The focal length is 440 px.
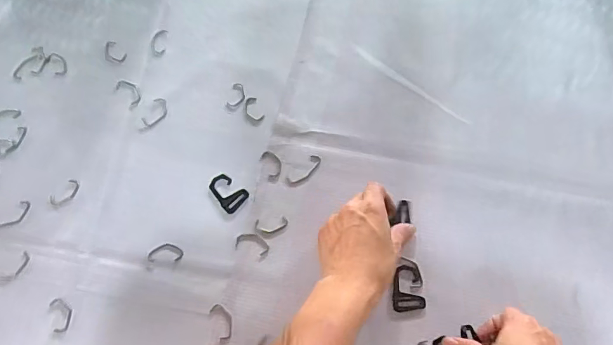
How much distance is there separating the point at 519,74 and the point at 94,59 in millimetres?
502

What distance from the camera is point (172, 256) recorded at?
1.448ft

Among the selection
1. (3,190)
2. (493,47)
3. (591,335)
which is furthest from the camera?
(493,47)

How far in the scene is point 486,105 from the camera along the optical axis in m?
0.493

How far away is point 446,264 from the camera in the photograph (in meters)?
0.433

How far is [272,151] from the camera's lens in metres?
0.484

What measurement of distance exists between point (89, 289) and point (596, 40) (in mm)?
623

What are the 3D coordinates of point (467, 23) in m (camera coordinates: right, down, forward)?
(0.196, -0.181, 0.541)

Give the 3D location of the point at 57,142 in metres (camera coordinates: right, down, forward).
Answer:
(-0.276, -0.033, 0.492)

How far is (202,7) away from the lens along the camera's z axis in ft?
1.876

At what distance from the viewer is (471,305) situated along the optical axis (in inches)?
16.38

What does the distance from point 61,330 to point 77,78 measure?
286 mm

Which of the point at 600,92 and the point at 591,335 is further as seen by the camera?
the point at 600,92

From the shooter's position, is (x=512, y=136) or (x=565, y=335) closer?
(x=565, y=335)

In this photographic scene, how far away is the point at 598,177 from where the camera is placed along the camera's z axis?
45.9cm

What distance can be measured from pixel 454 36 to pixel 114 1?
428 mm

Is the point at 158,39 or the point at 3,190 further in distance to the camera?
the point at 158,39

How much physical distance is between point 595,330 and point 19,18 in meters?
0.732

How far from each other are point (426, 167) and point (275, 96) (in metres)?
0.187

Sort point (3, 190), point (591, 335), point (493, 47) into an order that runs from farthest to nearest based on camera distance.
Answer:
point (493, 47) > point (3, 190) > point (591, 335)

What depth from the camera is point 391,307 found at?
415 millimetres

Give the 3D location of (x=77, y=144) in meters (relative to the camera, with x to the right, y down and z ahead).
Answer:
(-0.254, -0.031, 0.491)

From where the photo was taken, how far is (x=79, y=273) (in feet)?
1.439
